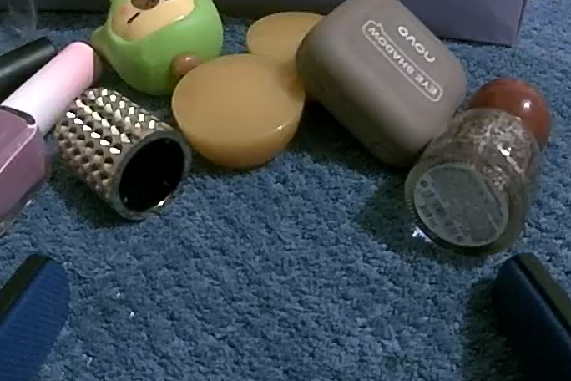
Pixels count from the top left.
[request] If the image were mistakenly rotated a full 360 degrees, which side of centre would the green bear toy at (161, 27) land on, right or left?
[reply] left
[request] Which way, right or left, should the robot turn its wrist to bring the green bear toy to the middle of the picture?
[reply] left
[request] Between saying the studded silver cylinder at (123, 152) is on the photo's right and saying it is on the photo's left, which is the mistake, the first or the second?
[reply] the first
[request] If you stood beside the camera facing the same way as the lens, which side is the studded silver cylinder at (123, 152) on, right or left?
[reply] left
